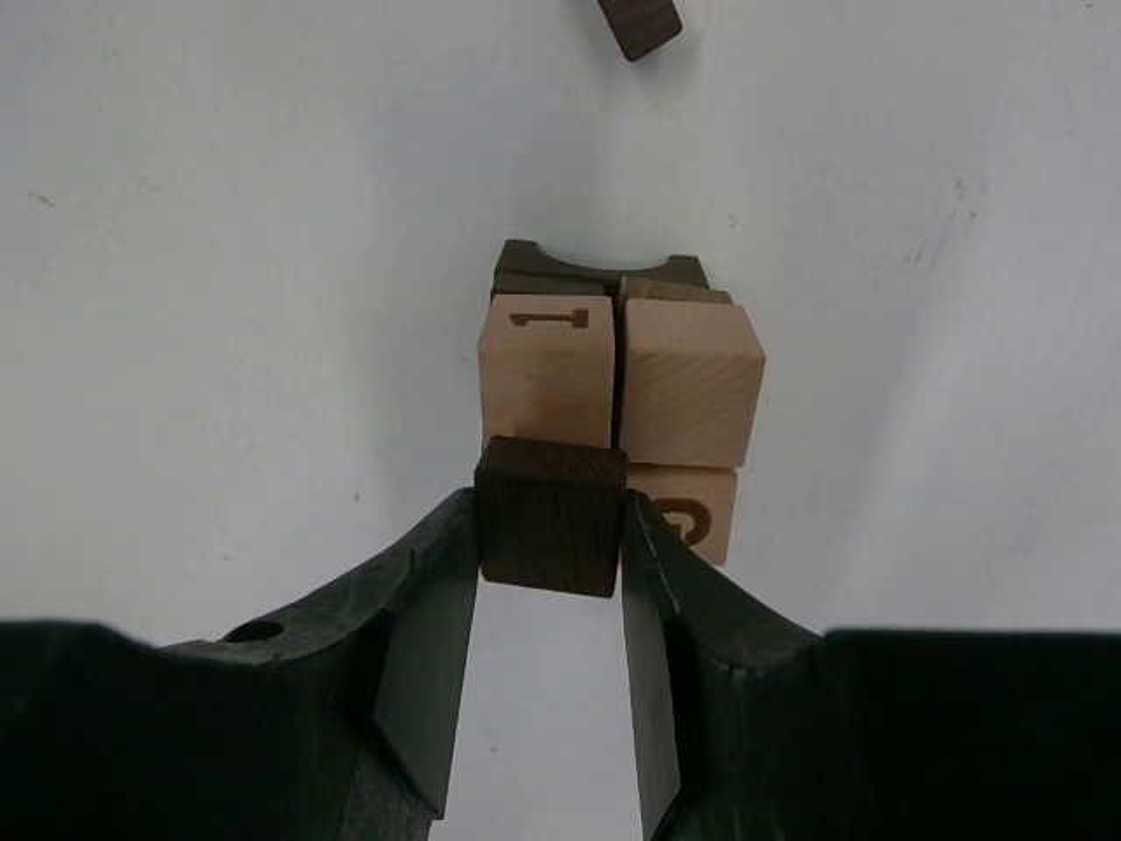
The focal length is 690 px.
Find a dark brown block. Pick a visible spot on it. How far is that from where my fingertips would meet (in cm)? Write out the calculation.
Where the fingertips would meet: pixel (549, 503), depth ≈ 14.9 cm
Dark brown block: pixel (549, 512), depth ≈ 13.7 cm
Ahead = object depth - fingertip depth = 13.7 - 14.9 = -1.2 cm
Right of the fingertips ≈ 0.0 cm
Down from the fingertips ≈ 0.0 cm
Distance = √(ahead² + right² + down²) = √((-1.2)² + 0.0² + 0.0²) = 1.2 cm
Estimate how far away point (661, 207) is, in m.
0.204
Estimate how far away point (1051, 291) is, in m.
0.214
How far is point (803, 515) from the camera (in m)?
0.262
